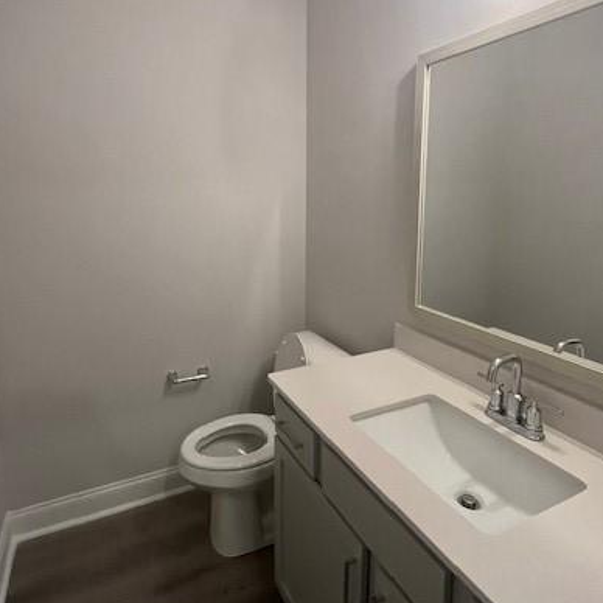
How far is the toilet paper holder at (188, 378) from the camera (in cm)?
198.4
